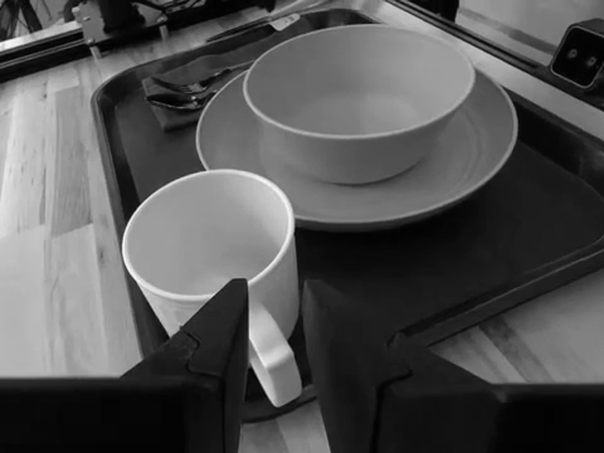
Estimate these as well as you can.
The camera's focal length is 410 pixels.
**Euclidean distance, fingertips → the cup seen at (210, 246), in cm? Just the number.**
15.5

